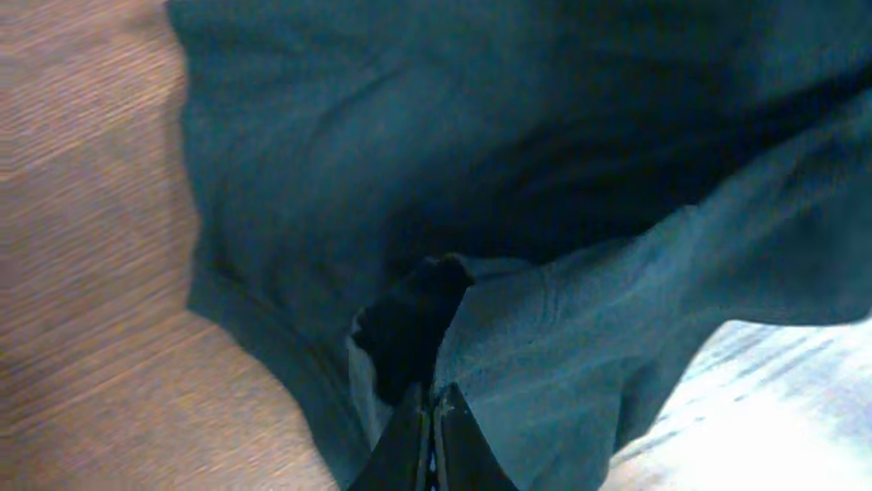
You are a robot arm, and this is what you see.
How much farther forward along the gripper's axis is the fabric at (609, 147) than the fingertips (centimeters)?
about 14.8 cm
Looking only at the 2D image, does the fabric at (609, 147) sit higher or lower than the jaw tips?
higher
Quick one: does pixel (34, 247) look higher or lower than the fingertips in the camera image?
higher
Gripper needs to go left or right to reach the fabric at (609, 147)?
right
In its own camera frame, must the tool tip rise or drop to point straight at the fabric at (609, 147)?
up
